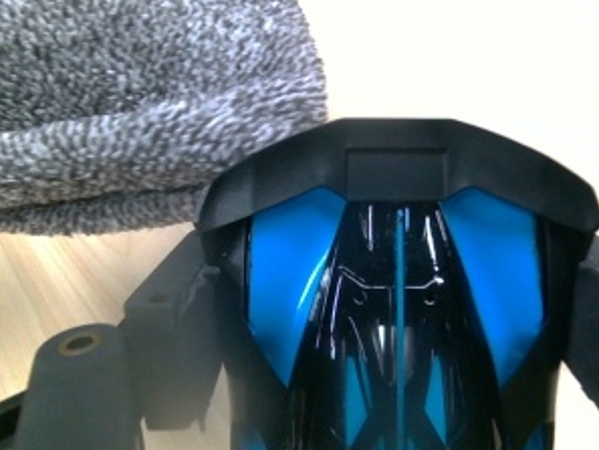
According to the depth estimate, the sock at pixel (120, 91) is 0.11 metres from the camera.
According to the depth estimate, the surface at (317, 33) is 0.31 metres from the camera.
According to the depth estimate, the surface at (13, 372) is 0.21 metres from the camera.
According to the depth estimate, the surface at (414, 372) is 0.07 metres from the camera.
